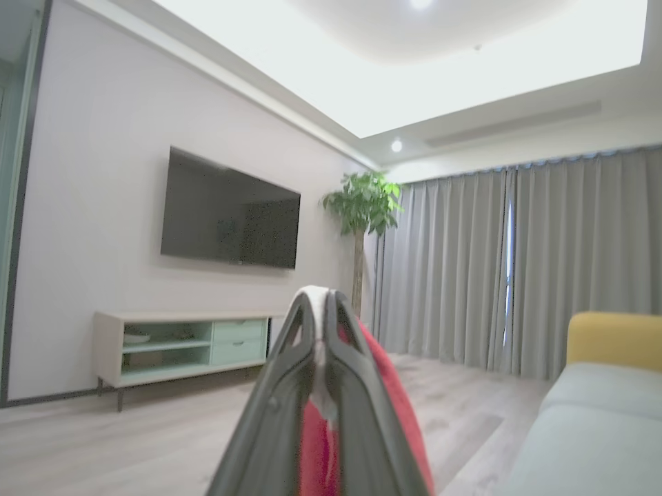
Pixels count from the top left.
Question: what is distance of the spot at (x=525, y=422) to the camera
(in cm)
Answer: 193

Question: Would you say the spot at (x=571, y=304) or the spot at (x=199, y=127) is farther from the camera?
Answer: spot at (x=571, y=304)

Question: Taking the spot at (x=49, y=37) as the closer one, how much farther is the spot at (x=327, y=224)? (in cm)
Answer: 176

Question: Need to know if the spot at (x=203, y=69) is further from the camera than the spot at (x=94, y=288). Reply YES or NO.
Answer: YES

Question: Between the spot at (x=525, y=422) and the spot at (x=327, y=224), what's the distance? (in cm)
Answer: 239

